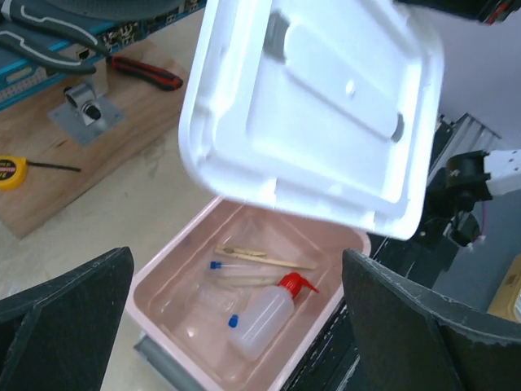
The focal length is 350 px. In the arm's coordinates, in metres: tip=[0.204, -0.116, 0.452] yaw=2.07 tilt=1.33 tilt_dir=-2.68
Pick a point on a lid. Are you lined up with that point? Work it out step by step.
Lid: at (309, 113)
Going straight down, the gripper lands at: (197, 348)
Offset right in the picture ~ 0.060 m
Offset up in the picture ~ 0.131 m
Picture right, in the arm's axes = (cos(yaw), sin(yaw)) = (cos(2.07), sin(2.07)) = (-0.479, 0.878)
Picture up, in the arm's axes = (-sin(yaw), cos(yaw)) = (-0.878, -0.479)
Move = offset right * picture right + offset up * picture up = 0.060 * (-0.479, 0.878) + 0.131 * (-0.878, -0.479) = (-0.144, -0.010) m
Goal = tip + move = (0.204, -0.116) + (-0.144, -0.010) = (0.060, -0.126) m
Length of the move = sqrt((-0.144)**2 + (-0.010)**2) = 0.144 m
Lined up (within 0.02 m)? 0.144 >= 0.02, so no
